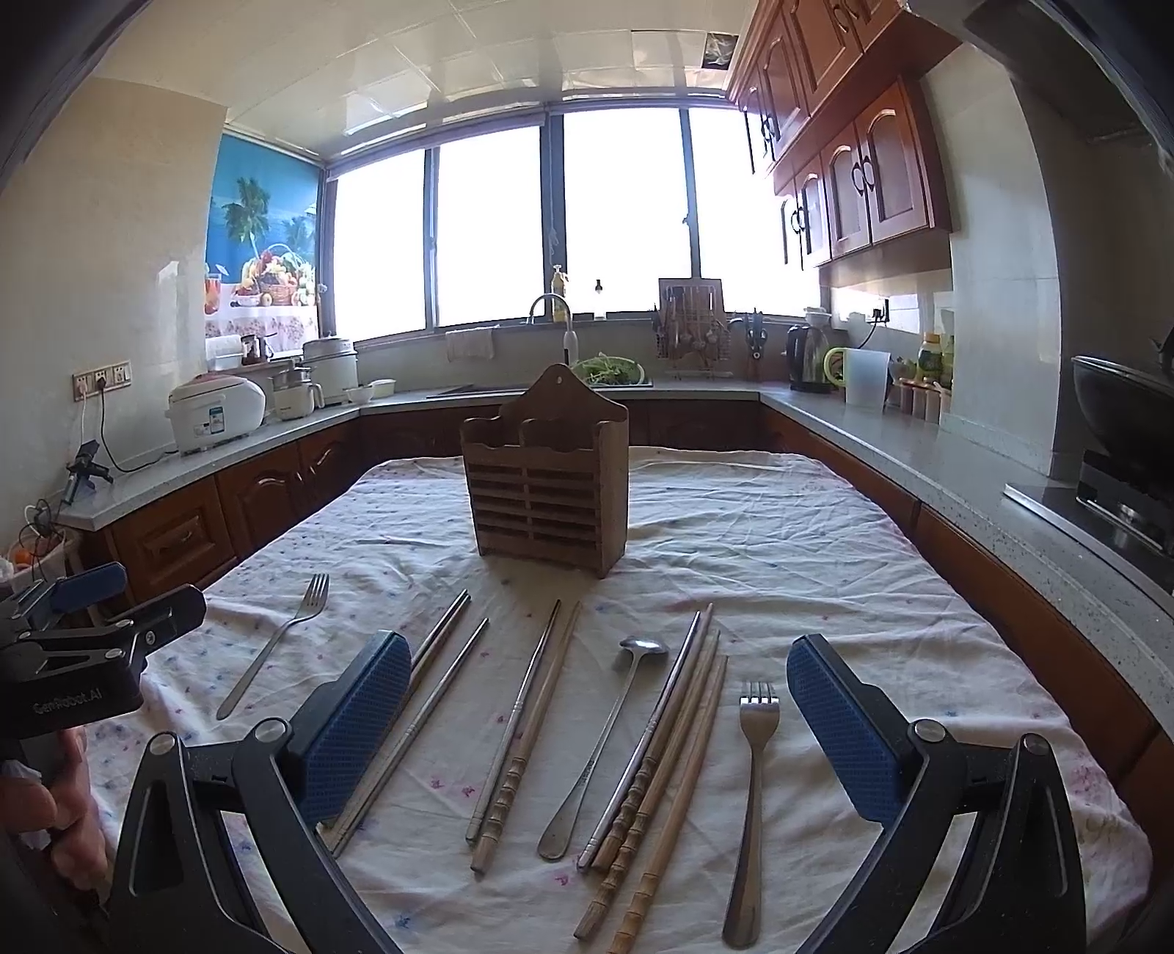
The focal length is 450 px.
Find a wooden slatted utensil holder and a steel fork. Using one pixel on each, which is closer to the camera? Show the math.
Wooden slatted utensil holder: at (547, 485), depth: about 39.4 cm
Steel fork: at (274, 646), depth: about 28.7 cm
Comparison: 28.7 < 39.4
Closer: steel fork
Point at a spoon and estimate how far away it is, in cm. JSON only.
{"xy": [602, 742], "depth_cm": 22.3}
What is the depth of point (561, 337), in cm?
185.1
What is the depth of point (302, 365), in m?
1.589
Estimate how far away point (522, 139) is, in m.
1.725
